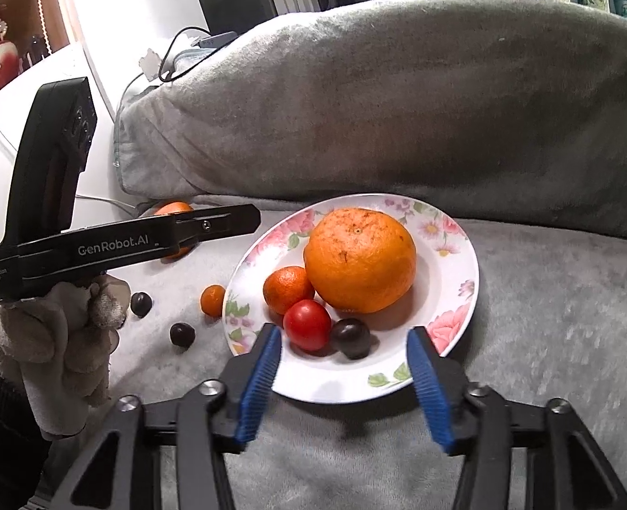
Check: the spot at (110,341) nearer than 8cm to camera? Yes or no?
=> no
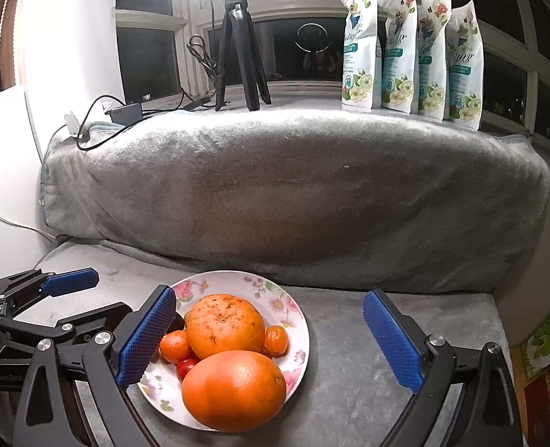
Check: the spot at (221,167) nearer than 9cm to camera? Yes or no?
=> no
